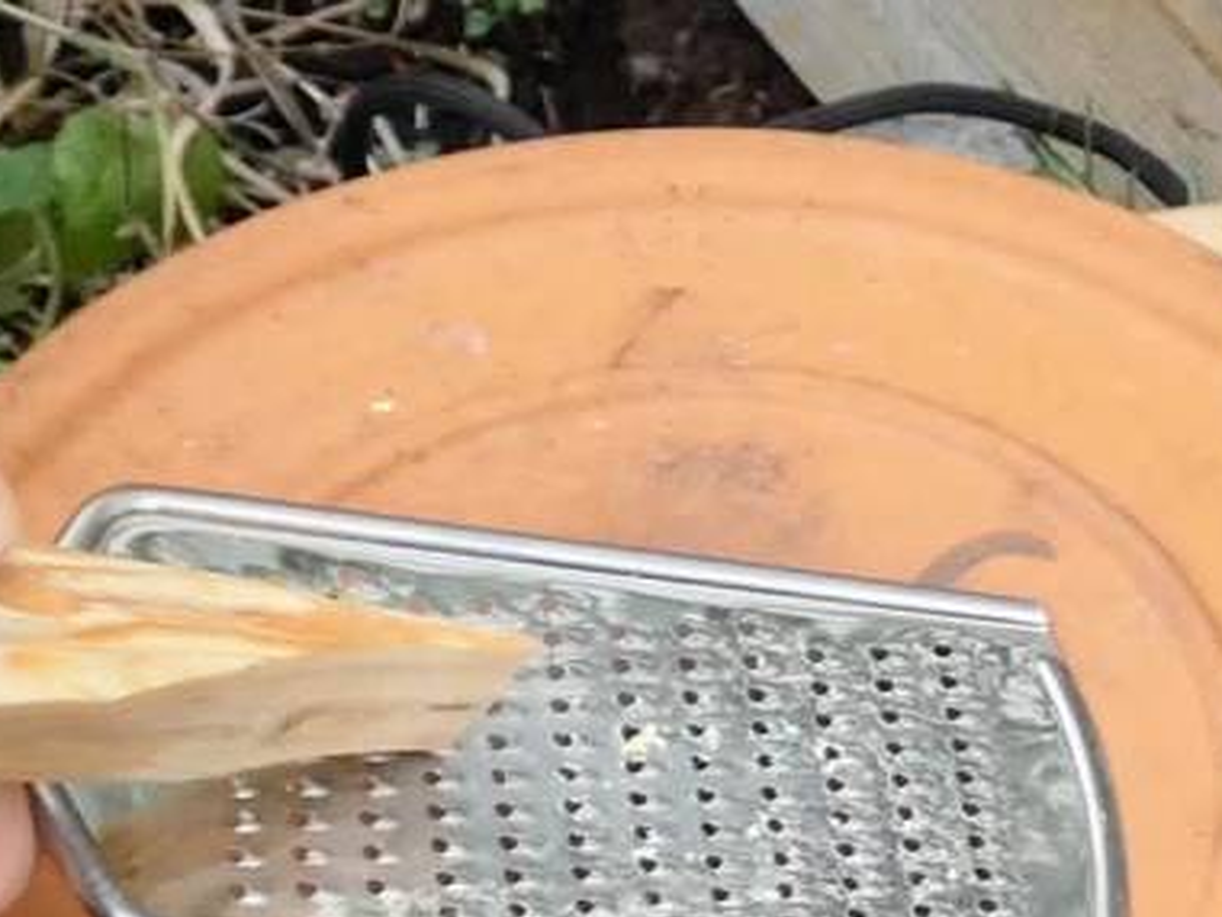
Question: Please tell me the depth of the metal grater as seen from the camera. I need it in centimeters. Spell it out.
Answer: Sixty-eight centimetres

